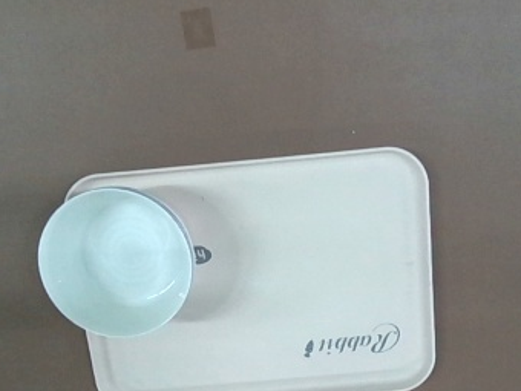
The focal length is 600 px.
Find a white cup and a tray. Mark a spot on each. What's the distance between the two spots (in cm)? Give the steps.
White cup: at (115, 262), depth: about 49.6 cm
Tray: at (310, 262), depth: about 51.7 cm
Difference across the image: about 16.3 cm
Depth difference = 51.7 - 49.6 = 2.1 cm
Distance = sqrt(difference across the image^2 + depth difference^2) = sqrt(16.3^2 + 2.1^2) = 16.4 cm
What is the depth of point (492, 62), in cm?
47.7
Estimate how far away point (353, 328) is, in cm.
53.2
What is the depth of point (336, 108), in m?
0.487
